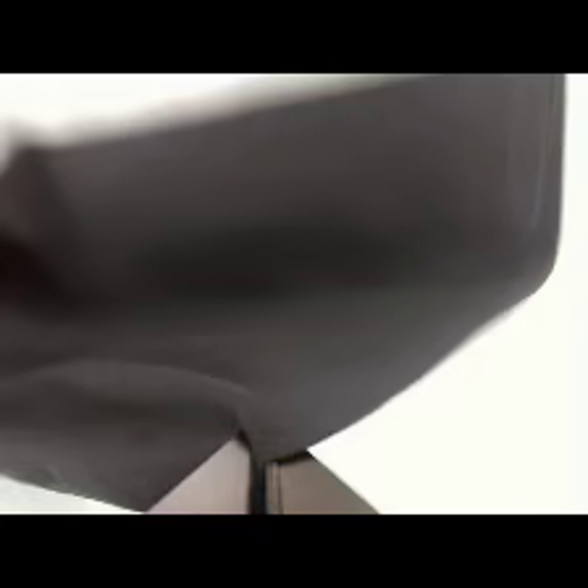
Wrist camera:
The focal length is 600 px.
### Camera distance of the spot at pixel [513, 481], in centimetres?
Roughly 35.9 centimetres from the viewpoint.

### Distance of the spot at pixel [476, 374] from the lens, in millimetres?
I'd say 358 millimetres.

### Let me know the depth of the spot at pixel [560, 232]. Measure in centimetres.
Around 32.8 centimetres.

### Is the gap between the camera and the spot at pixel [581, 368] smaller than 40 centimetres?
yes

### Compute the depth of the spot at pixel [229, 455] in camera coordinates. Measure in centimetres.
It's 16.7 centimetres away.

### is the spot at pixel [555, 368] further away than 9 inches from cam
yes

